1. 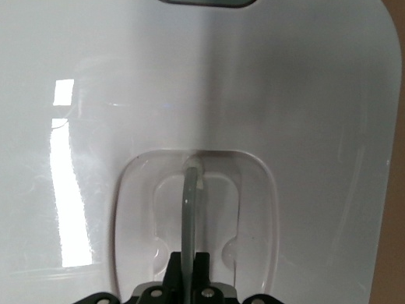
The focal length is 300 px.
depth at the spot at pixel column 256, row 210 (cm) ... 21.3
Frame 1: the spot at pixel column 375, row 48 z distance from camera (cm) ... 20.4
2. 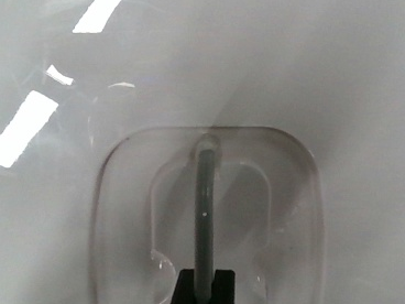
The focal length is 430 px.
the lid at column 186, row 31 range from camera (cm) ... 18.1
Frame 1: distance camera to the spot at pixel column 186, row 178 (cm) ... 18.1
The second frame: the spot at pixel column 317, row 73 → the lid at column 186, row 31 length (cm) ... 6.1
